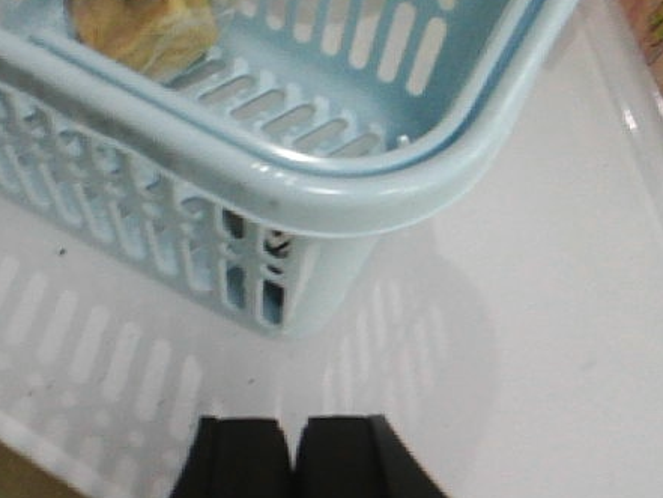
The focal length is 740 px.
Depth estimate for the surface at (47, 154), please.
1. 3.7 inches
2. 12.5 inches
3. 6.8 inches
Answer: 2
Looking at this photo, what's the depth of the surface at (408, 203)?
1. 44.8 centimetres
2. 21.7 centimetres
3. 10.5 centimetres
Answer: 2
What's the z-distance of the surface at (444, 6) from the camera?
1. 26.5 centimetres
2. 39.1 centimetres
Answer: 2
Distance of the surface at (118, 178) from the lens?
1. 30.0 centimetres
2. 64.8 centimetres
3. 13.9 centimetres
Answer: 1
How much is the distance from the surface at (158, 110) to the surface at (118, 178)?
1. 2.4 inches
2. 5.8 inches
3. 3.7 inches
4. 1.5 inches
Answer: 3
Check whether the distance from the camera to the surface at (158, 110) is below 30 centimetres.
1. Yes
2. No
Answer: 1
